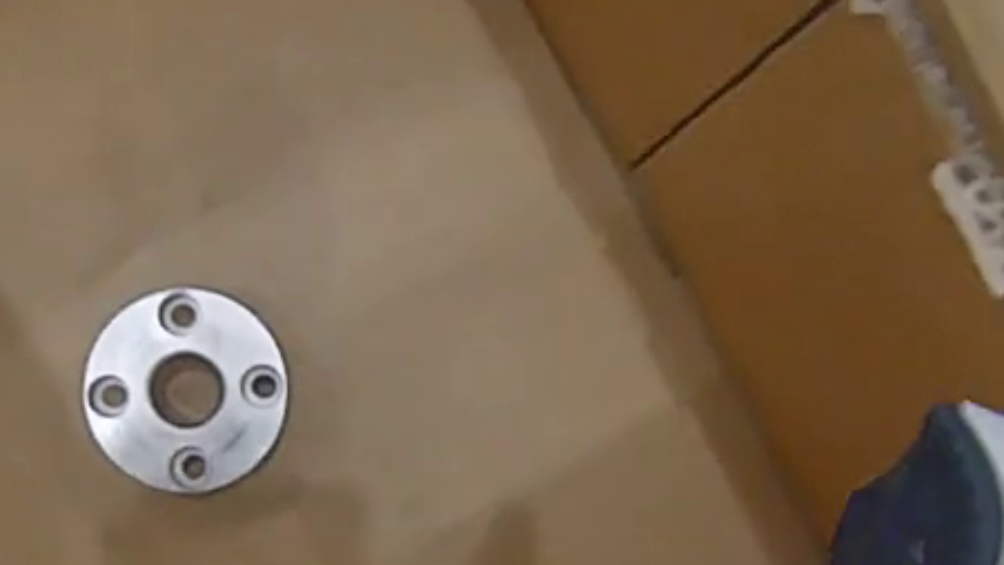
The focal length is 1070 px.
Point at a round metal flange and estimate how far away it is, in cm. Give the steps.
Location: (185, 379)
Opposite edges: (185, 288), (185, 494)
Span in pixels = 494 − 288 = 206 px
Real span ≈ 5.7 cm
Distance from the camera = focal length × real span ÷ span in pixels = 1070 × 5.7 ÷ 206 = 29.6 cm
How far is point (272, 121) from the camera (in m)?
0.31
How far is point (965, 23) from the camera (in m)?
0.15
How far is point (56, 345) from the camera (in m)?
0.31
